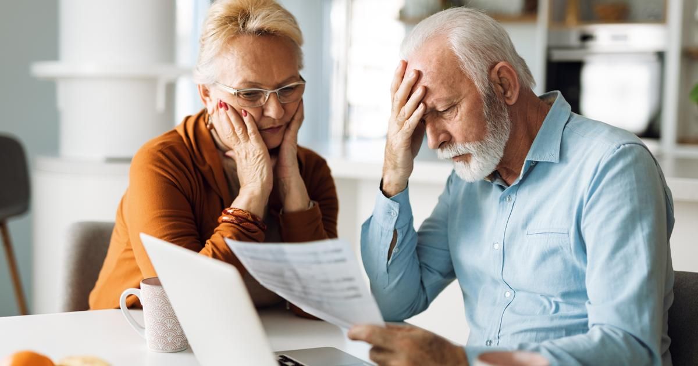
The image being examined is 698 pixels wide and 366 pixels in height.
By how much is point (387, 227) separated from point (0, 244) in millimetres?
3246

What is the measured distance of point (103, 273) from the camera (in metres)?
1.57

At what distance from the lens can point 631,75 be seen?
506 centimetres

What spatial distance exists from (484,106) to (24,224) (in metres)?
3.38

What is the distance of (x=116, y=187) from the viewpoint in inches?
113

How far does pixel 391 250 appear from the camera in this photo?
1.48 metres

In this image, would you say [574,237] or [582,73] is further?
[582,73]

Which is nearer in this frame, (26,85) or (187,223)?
(187,223)

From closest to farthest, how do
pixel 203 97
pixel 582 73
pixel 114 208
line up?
pixel 203 97 → pixel 114 208 → pixel 582 73

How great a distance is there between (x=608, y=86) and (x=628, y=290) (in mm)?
4326

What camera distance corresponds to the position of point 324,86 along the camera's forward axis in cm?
677

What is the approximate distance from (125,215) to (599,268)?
91 centimetres

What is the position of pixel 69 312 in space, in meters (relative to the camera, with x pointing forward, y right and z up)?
(1.48, -0.54, -0.25)

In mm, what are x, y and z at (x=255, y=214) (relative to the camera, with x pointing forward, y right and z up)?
(1457, -178, -60)

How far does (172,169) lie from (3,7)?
2.97 m

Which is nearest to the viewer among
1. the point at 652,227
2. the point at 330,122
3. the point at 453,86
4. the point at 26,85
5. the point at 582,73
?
the point at 652,227

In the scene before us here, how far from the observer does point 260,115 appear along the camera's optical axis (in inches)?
60.6

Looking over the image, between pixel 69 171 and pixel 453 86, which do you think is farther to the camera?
pixel 69 171

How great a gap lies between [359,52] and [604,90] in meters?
2.46

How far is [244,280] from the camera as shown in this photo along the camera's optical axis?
1444 millimetres

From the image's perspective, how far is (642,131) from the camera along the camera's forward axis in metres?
5.07

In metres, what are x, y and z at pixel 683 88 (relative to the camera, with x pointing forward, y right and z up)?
(5.03, 2.20, 0.62)

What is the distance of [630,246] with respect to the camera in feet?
3.66
